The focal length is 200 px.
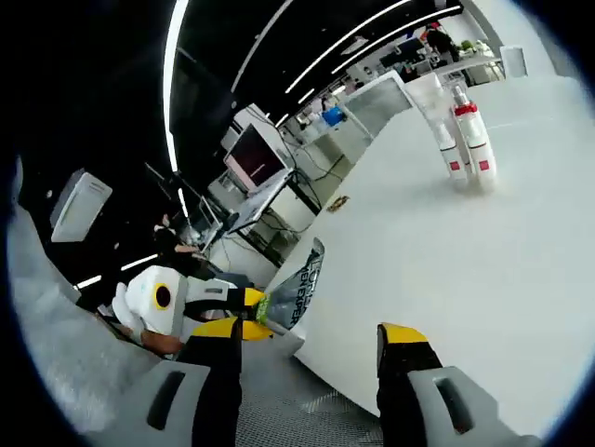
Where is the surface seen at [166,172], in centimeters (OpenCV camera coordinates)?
(-284.6, -120.8, 301.8)

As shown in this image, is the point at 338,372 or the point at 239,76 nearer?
the point at 338,372

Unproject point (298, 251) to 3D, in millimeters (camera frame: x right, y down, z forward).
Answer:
(-28, 47, 500)

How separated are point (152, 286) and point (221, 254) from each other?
1595 mm

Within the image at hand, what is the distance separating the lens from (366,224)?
0.376 metres

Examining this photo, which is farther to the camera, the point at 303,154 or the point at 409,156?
the point at 303,154

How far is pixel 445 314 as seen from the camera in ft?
0.510

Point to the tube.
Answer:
(299, 284)

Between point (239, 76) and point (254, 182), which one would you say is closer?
point (254, 182)

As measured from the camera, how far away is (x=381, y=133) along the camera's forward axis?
773mm

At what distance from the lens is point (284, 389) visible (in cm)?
20.8

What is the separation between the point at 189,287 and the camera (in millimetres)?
202

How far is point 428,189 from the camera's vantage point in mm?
310

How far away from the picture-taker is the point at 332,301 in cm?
29.4

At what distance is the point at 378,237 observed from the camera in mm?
324

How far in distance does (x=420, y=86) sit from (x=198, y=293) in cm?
40.3

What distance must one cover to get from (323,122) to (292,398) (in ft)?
10.498

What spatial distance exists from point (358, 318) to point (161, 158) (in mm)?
3913
